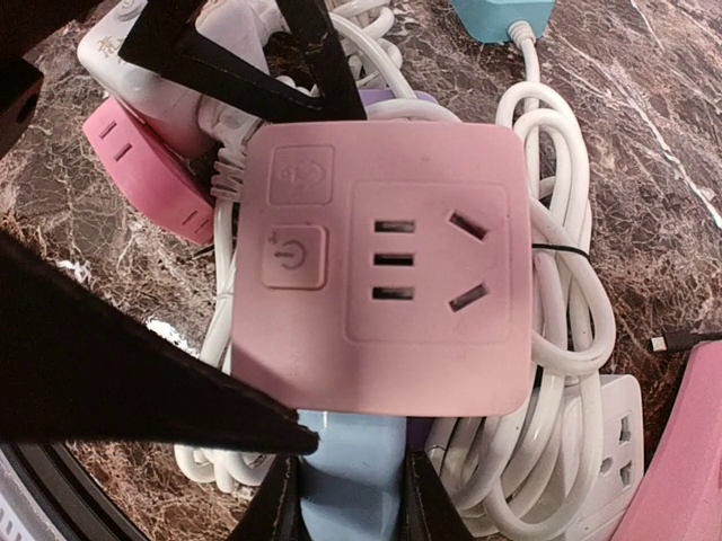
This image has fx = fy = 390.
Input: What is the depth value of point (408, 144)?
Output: about 7.4cm
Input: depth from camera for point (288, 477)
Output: about 7.8cm
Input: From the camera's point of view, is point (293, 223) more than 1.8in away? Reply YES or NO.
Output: YES
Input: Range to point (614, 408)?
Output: about 11.1cm
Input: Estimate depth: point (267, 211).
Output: about 7.5cm
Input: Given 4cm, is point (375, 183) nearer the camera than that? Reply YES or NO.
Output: NO
